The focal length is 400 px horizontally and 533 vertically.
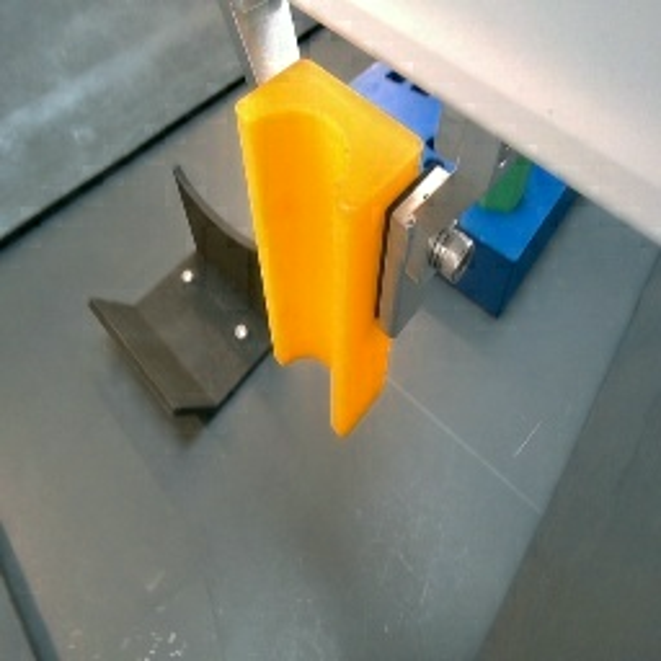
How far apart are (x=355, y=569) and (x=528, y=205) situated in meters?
0.25

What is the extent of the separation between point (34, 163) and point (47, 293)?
5.03 inches

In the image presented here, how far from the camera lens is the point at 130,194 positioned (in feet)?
1.46

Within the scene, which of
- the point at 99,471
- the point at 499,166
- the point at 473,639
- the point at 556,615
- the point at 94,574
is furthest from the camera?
the point at 99,471

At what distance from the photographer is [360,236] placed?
0.351 ft

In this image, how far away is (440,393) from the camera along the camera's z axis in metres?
0.30

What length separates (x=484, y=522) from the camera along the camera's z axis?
0.842ft

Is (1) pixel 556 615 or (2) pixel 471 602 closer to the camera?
(1) pixel 556 615

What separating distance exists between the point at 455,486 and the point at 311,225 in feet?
0.63

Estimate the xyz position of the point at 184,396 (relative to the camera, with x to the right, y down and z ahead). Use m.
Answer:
(-0.098, 0.035, 0.286)

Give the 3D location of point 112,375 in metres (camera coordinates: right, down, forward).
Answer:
(-0.173, 0.028, 0.329)

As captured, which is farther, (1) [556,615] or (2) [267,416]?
(2) [267,416]

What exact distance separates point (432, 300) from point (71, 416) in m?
0.30

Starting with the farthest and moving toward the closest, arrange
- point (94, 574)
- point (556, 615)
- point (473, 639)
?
point (94, 574) > point (473, 639) > point (556, 615)

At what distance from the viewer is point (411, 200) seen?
0.10 m

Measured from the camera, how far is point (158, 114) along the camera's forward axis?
491 millimetres

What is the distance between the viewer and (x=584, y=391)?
0.30 m

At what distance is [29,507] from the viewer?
0.28 m

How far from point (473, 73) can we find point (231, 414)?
26.8cm

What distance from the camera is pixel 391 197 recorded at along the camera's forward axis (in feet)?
0.35

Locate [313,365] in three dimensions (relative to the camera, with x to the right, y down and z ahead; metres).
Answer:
(-0.007, 0.021, 0.322)

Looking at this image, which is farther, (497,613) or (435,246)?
(497,613)

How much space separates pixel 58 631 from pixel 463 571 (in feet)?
0.81
